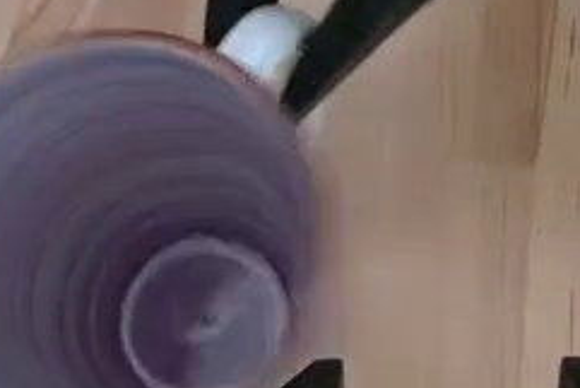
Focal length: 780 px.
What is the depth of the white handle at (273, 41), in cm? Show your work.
Actual size ≈ 1.5 cm
Opposite edges: (243, 20), (298, 59)
Apparent size = sqrt((298 - 243)^2 + (59 - 20)^2) = 67 px
Depth = focal length * actual size / apparent size = 780 * 1.5 / 67 = 17.5 cm
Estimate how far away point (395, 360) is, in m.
0.240
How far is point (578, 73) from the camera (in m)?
0.259
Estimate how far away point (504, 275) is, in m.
0.244
